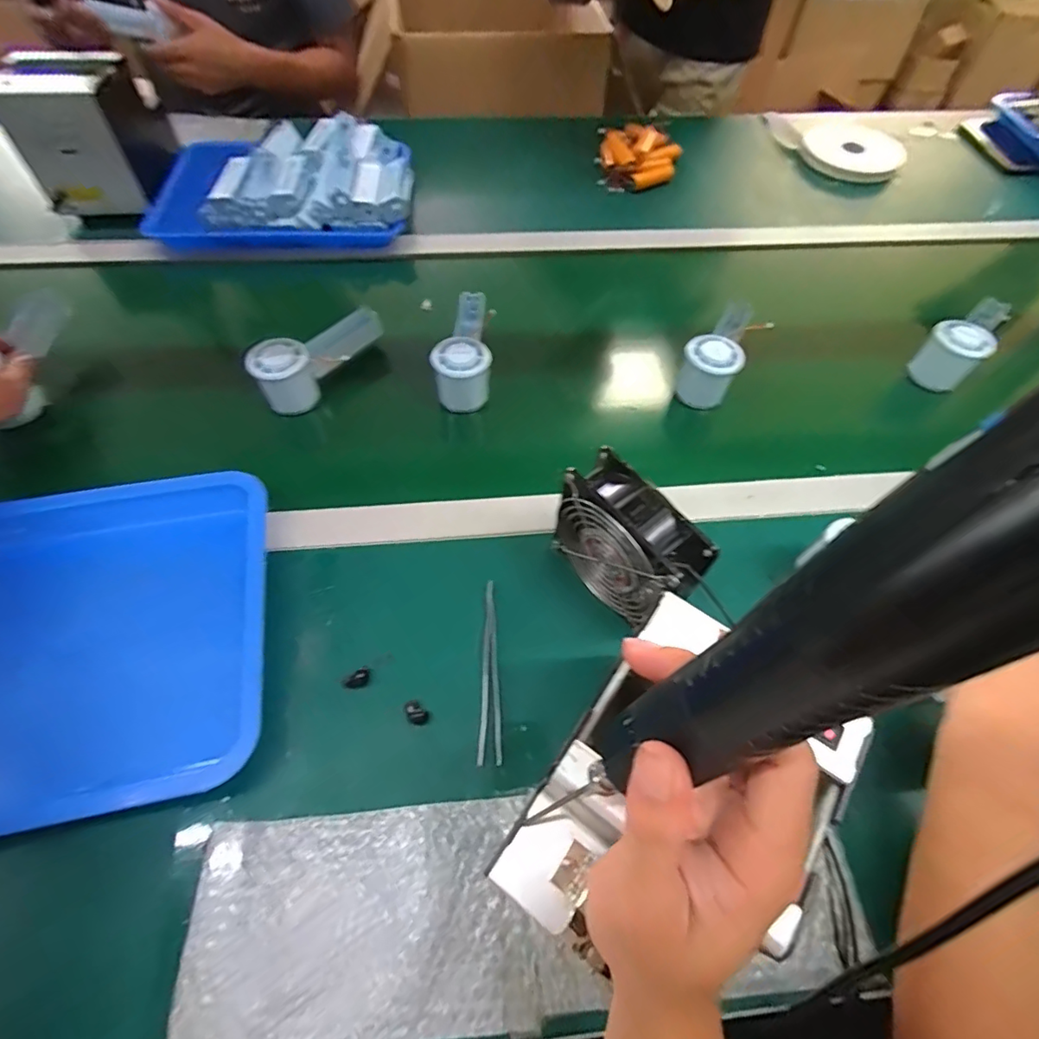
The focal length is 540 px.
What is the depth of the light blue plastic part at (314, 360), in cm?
57.7
